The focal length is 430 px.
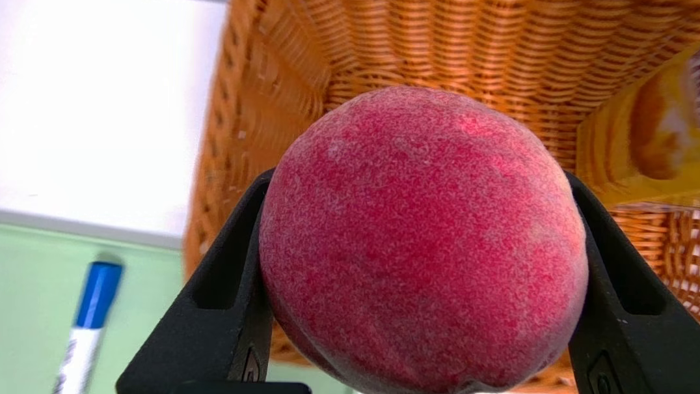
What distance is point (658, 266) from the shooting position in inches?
9.68

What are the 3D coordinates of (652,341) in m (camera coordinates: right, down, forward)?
(0.054, 0.026, 0.071)

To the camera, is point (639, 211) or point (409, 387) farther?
point (639, 211)

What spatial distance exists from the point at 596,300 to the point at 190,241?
0.157 metres

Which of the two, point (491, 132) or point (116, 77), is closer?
point (491, 132)

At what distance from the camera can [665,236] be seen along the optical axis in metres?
0.248

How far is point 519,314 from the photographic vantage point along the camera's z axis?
0.073 meters

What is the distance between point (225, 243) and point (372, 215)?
41 millimetres

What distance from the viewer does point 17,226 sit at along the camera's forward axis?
0.919 ft

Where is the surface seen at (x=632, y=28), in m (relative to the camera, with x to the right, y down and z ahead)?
(0.141, -0.084, 0.203)

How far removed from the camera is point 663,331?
73 mm

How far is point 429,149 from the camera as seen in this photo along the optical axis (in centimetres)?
8.2

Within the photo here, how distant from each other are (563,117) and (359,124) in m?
0.221

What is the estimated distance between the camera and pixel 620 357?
0.073 m

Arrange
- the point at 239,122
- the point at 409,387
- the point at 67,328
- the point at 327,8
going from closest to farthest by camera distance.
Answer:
1. the point at 409,387
2. the point at 239,122
3. the point at 327,8
4. the point at 67,328

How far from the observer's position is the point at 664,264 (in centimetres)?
24.5

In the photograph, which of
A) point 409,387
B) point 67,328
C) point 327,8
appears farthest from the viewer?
point 67,328

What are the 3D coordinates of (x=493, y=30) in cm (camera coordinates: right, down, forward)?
(7.7, -8.9, 22.3)

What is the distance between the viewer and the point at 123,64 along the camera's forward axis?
0.980 ft

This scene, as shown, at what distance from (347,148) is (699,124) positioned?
0.145 meters

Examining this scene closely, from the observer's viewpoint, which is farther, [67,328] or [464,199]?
[67,328]
